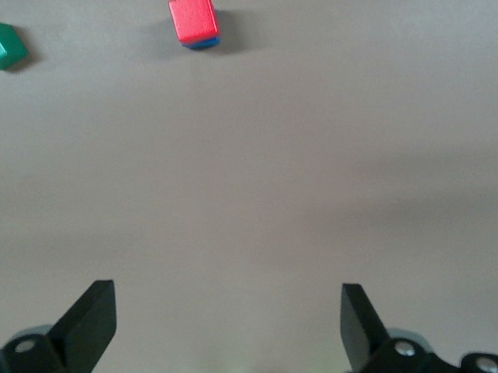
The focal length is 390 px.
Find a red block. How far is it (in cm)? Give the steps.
Position in the image: (191, 11)
Edges: (173, 23), (214, 13)
Span in pixels = √((214 − 173)² + (23 − 13)²) = 42 px
Real span ≈ 5.1 cm
Distance = focal length × real span / span in pixels = 390 × 5.1 / 42 = 47.4 cm
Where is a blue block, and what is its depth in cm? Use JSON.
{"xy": [211, 42], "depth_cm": 52.2}
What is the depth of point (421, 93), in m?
0.57
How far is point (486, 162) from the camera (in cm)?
59.4
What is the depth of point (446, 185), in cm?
60.1
